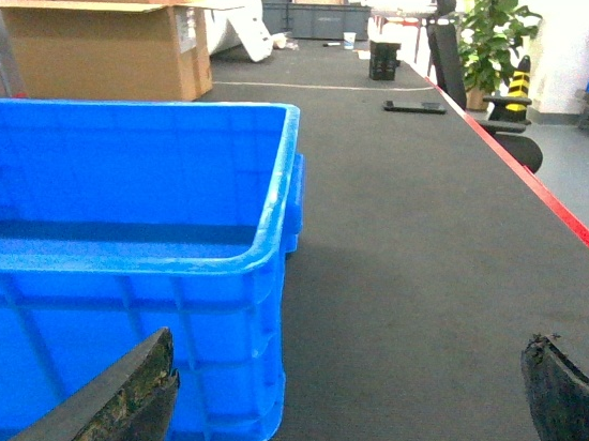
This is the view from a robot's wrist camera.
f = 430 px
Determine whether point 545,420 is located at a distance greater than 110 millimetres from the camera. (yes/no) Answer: No
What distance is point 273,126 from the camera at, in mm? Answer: 506 millimetres, roughly.
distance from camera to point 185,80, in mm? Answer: I'd say 1214 millimetres.
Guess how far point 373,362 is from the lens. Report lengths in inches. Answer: Depth: 15.0 inches.
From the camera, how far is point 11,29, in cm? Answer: 117.0 centimetres, roughly.
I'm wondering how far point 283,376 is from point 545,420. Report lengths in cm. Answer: Estimated: 27.3 centimetres.
